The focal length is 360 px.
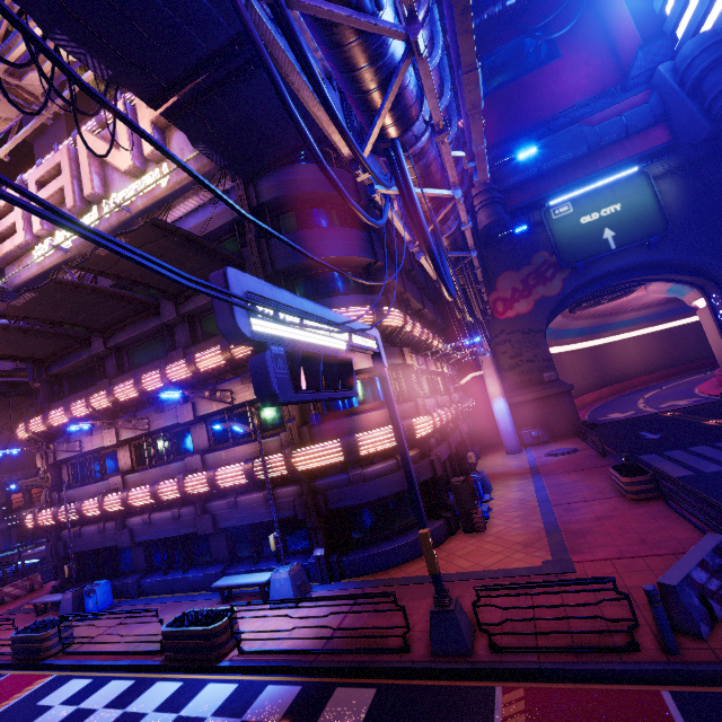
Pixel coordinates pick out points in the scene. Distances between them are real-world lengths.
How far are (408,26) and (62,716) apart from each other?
1672cm

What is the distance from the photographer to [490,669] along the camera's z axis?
6.93m

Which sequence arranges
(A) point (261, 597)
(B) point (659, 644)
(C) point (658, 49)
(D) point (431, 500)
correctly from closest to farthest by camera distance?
(B) point (659, 644)
(A) point (261, 597)
(D) point (431, 500)
(C) point (658, 49)

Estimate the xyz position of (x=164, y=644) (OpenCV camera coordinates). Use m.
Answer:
(-5.54, 7.98, 10.16)

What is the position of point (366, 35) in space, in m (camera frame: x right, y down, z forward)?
(0.08, -5.10, 5.66)

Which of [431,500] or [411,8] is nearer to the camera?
[411,8]

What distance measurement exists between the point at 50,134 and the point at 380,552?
32680 millimetres

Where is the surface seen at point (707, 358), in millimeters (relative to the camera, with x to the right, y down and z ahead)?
(55764, -453, 58031)

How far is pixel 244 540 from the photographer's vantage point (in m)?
15.1

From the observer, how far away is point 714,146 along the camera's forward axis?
26188 mm

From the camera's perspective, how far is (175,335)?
16875mm

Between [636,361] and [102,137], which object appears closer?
[102,137]

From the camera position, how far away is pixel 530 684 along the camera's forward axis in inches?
259

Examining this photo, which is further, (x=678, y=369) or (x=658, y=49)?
(x=678, y=369)

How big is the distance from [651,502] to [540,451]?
43.6 feet

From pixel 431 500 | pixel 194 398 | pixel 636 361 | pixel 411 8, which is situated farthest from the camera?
pixel 636 361

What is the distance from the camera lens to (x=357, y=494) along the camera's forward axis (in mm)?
12859

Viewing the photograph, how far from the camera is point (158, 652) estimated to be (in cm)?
1062

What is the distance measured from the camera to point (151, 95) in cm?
1047

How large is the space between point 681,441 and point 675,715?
1933cm

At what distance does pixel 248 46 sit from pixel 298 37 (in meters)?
6.40

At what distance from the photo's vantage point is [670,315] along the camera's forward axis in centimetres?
5844

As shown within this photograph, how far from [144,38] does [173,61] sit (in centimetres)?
76
